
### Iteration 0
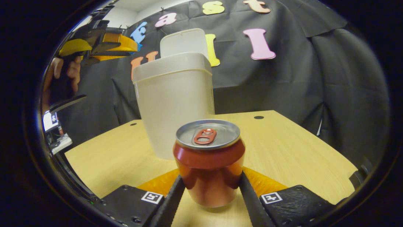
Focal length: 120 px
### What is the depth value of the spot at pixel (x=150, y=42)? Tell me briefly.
826 mm, roughly.


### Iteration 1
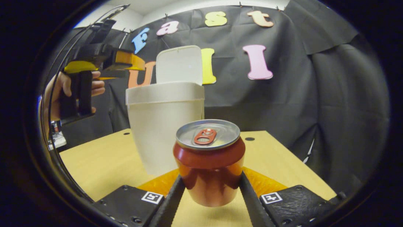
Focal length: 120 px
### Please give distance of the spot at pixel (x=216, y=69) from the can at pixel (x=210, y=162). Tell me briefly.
Approximately 768 mm.

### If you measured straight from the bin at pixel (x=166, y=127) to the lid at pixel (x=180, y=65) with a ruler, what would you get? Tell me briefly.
Somewhere around 291 mm.

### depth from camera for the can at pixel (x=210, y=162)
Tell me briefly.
Its depth is about 80 mm.

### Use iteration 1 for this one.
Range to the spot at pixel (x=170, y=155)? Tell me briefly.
284 mm.

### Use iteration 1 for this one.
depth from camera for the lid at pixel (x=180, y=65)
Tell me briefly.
Roughly 419 mm from the viewpoint.

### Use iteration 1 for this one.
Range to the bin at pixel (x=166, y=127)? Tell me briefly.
About 268 mm from the camera.

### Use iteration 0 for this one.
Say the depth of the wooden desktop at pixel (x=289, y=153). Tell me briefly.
Roughly 231 mm from the viewpoint.

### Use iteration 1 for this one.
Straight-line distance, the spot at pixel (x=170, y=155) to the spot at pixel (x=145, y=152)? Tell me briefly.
Roughly 80 mm.

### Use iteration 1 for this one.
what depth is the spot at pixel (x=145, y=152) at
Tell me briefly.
It's about 294 mm away.

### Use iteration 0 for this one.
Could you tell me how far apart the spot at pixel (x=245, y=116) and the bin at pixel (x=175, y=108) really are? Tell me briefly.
roughly 495 mm

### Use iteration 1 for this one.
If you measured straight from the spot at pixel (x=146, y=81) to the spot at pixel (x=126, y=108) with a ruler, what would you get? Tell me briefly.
I'd say 348 mm.

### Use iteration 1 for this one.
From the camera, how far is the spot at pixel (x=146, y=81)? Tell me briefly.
Somewhere near 894 mm.

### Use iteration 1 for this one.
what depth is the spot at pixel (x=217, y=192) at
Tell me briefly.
The camera is 91 mm from the spot at pixel (x=217, y=192).

